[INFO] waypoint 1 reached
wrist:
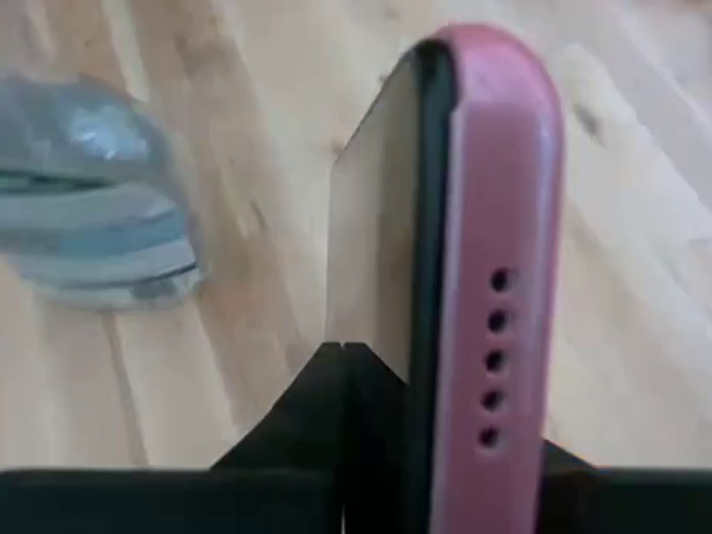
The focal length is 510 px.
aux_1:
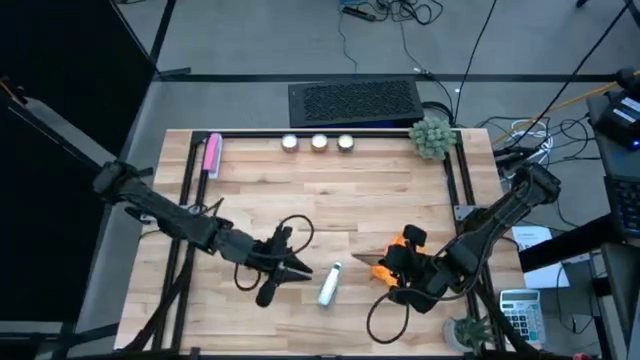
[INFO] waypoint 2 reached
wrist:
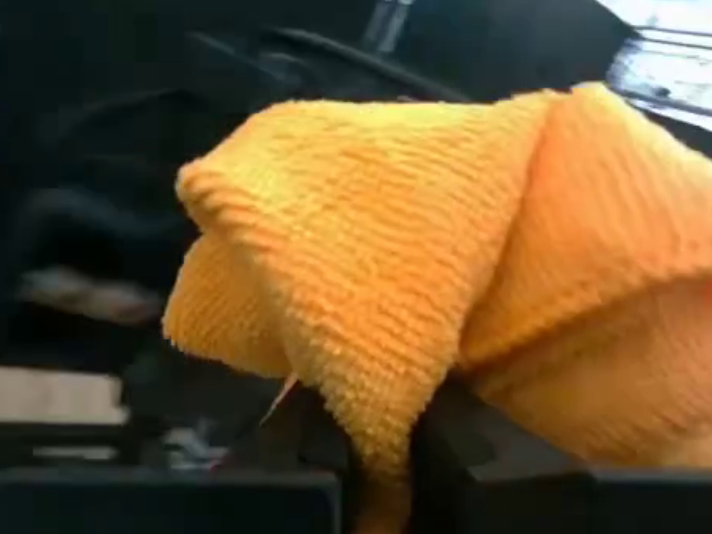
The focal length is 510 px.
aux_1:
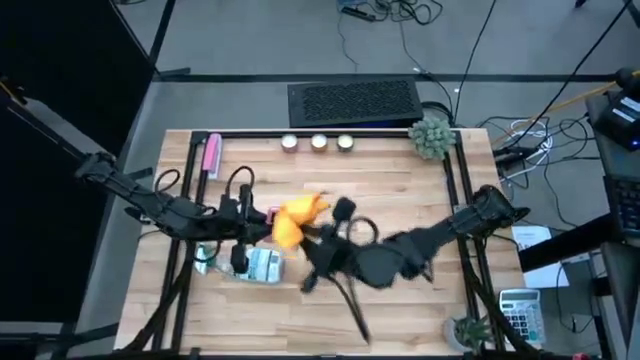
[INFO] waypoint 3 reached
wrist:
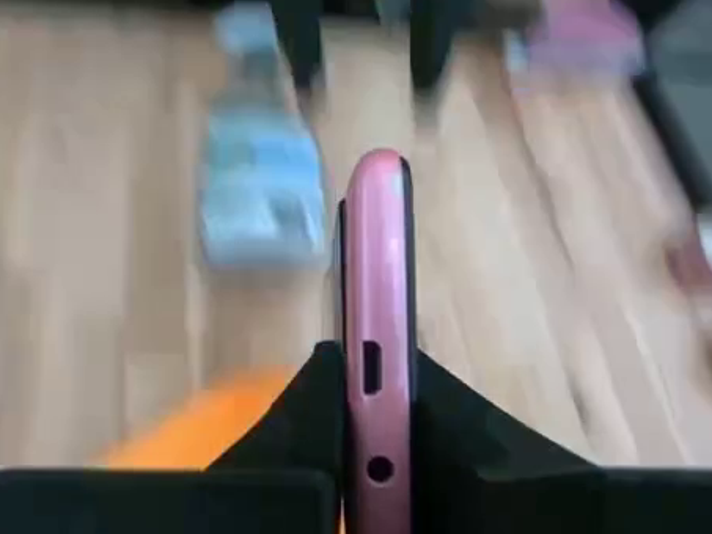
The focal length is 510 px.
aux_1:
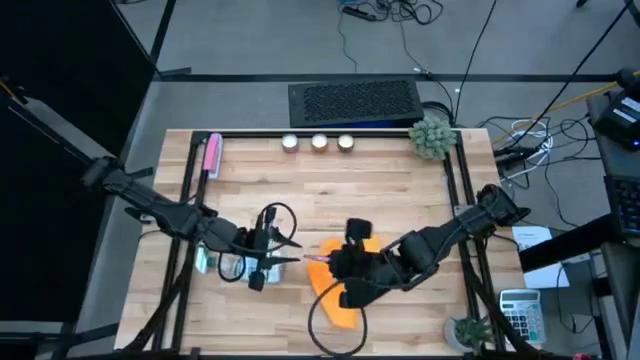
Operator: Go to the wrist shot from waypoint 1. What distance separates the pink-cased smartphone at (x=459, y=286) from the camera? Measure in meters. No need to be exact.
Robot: 0.05
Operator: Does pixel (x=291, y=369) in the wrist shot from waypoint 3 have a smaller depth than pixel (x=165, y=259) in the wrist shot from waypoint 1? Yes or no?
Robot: no
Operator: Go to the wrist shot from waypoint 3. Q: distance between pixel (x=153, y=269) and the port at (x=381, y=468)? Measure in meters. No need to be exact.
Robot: 0.35
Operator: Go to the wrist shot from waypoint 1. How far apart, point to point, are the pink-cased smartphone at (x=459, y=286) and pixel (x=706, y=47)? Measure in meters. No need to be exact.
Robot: 0.51
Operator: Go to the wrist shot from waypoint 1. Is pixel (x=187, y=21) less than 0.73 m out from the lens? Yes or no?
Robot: yes
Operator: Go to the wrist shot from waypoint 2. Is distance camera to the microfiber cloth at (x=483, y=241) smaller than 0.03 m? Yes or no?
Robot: no
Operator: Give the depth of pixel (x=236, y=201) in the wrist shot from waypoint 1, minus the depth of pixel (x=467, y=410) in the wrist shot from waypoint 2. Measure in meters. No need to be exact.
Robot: 0.26
